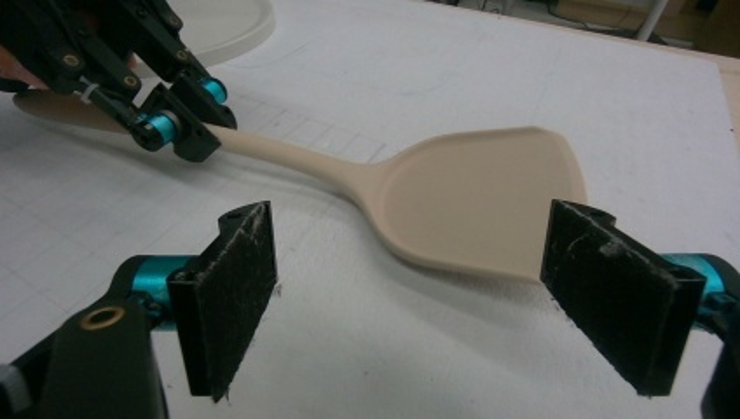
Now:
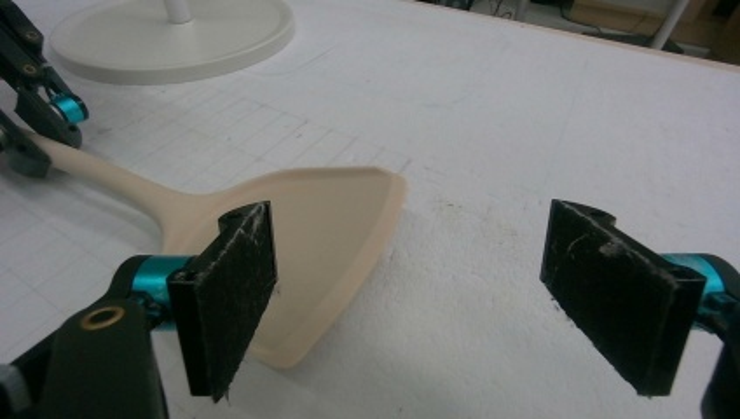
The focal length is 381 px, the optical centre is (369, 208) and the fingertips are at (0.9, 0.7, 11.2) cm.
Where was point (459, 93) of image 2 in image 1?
[435, 82]
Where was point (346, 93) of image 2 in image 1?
[324, 83]
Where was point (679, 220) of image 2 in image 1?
[641, 196]
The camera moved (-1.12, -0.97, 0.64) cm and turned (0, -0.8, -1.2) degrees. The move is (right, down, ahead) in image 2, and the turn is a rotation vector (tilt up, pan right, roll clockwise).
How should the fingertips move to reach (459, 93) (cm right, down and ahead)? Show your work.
In image 1: (435, 82)
Lens distortion: small
Without the rotation = (435, 82) rotated by (0, 0.8, 1.2) degrees = (443, 83)
Parallax in x = 443 − 459 = -16 px
Pixels from centre = 443 − 369 = 74 px
Depth = (focal length × move right − pixels from centre × move ahead) / parallax = (381 × (-1.12) − 74 × 0.64) / (-16) = (-426.72 − 47.36) / (-16) = -474.08 / (-16) = 29.6 cm
Right of the camera = (x − centre x) × depth / focal length = (459 − 369) × 29.6 / 381 = 7.0 cm
Down from the camera = (y − centre y) × depth / focal length = (93 − 208) × 29.6 / 381 = -8.9 cm
From the fingertips = (right, down, depth) − fingertips = (7.0, -8.9, 29.6) − (0.9, 0.7, 11.2) = (6.1, -9.6, 18.4) cm
Would closing now pinch that exact spot? no
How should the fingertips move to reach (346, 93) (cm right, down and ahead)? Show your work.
In image 1: (324, 83)
Lens distortion: small
Without the rotation = (324, 83) rotated by (0, 0.8, 1.2) degrees = (332, 82)
Parallax in x = 332 − 346 = -14 px
Pixels from centre = 332 − 369 = -37 px
Depth = (focal length × move right − pixels from centre × move ahead) / parallax = (381 × (-1.12) − (-37) × 0.64) / (-14) = (-426.72 − (-23.68)) / (-14) = -403.04 / (-14) = 28.8 cm
Right of the camera = (x − centre x) × depth / focal length = (346 − 369) × 28.8 / 381 = -1.7 cm
Down from the camera = (y − centre y) × depth / focal length = (93 − 208) × 28.8 / 381 = -8.7 cm
From the fingertips = (right, down, depth) − fingertips = (-1.7, -8.7, 28.8) − (0.9, 0.7, 11.2) = (-2.6, -9.4, 17.6) cm
Would closing now pinch that exact spot? no
